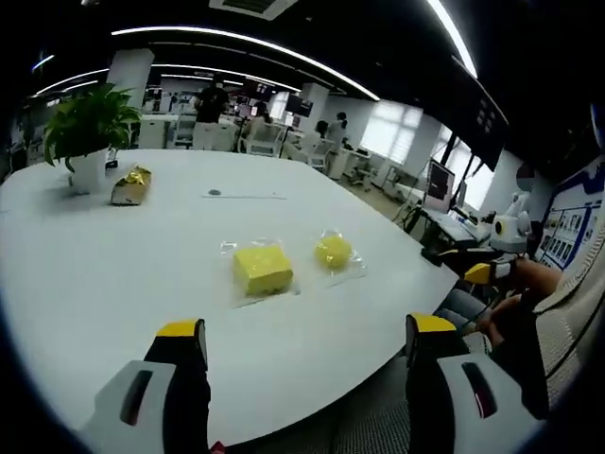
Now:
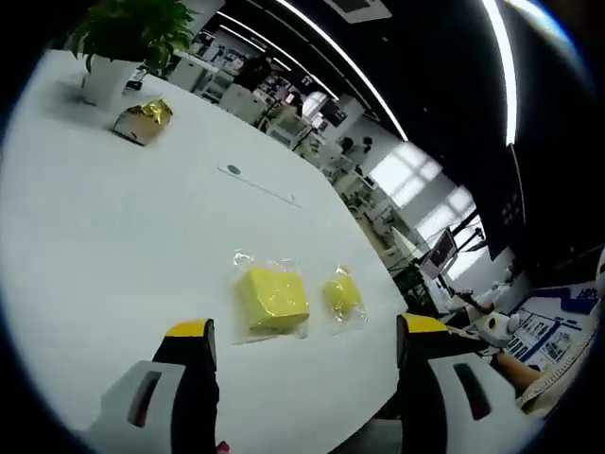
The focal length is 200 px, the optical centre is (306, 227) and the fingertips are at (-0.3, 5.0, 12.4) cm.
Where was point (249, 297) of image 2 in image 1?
[239, 271]
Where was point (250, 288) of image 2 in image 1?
[238, 266]
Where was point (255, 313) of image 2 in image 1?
[245, 281]
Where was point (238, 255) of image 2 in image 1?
[223, 245]
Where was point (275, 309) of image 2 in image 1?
[257, 273]
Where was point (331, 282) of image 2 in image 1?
[318, 244]
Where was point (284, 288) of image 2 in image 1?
[265, 257]
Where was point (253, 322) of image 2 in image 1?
[245, 288]
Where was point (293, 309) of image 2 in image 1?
[274, 269]
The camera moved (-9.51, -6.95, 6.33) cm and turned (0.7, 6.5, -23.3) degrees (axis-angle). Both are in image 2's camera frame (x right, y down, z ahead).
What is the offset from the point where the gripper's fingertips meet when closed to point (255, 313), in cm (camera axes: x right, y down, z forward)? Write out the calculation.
In image 1: (245, 281)
Lens distortion: too large to triangulate
Depth ≈ 22.4 cm
Right of the camera ≈ -6.2 cm
Down from the camera ≈ 10.6 cm
From the fingertips = (right, down, depth) - fingertips = (-6.2, 10.6, 22.4) - (-0.3, 5.0, 12.4) = (-5.9, 5.6, 10.0) cm
Between the fingers? no
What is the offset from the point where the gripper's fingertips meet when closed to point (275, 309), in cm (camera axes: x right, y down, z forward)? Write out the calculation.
In image 1: (257, 273)
Lens distortion: too large to triangulate
Depth ≈ 23.0 cm
Right of the camera ≈ -3.8 cm
Down from the camera ≈ 10.2 cm
From the fingertips = (right, down, depth) - fingertips = (-3.8, 10.2, 23.0) - (-0.3, 5.0, 12.4) = (-3.5, 5.2, 10.6) cm
Between the fingers? no
